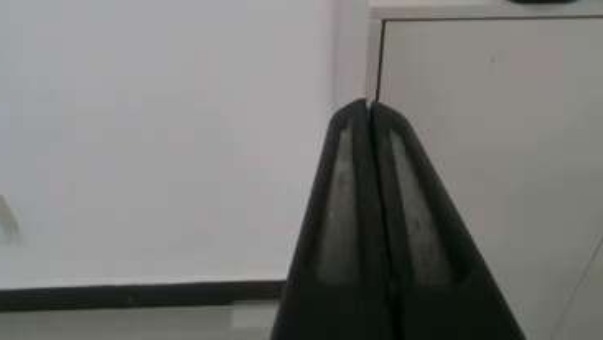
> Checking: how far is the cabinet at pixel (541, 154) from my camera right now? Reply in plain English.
It's 0.477 m away.
